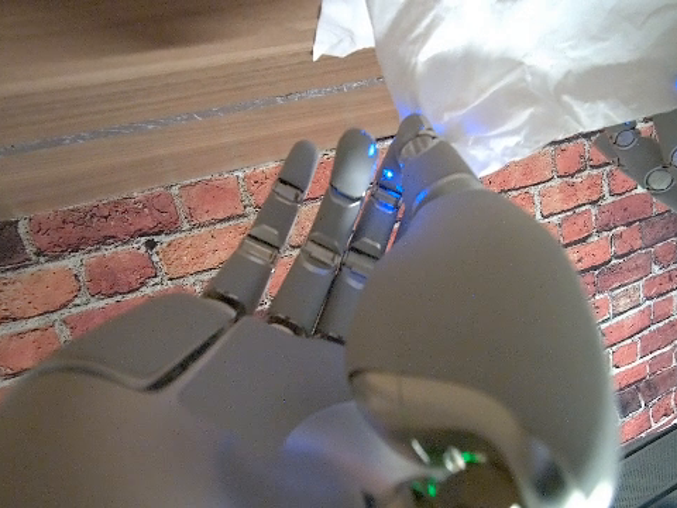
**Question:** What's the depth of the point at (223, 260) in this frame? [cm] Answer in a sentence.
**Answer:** Its depth is about 51.6 centimetres.

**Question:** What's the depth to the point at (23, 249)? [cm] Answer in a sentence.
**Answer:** The point at (23, 249) sits about 46.4 centimetres away.

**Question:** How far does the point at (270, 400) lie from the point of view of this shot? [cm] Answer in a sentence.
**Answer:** It's roughly 5.9 centimetres from the lens.

